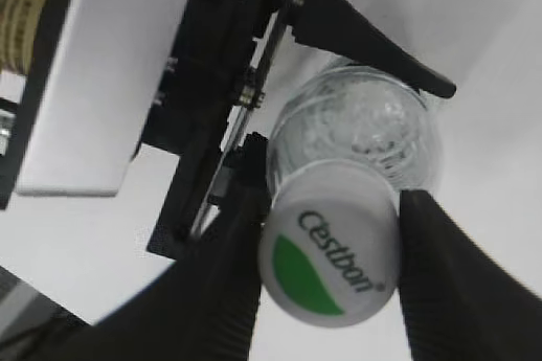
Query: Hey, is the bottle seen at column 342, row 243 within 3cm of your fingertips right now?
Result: yes
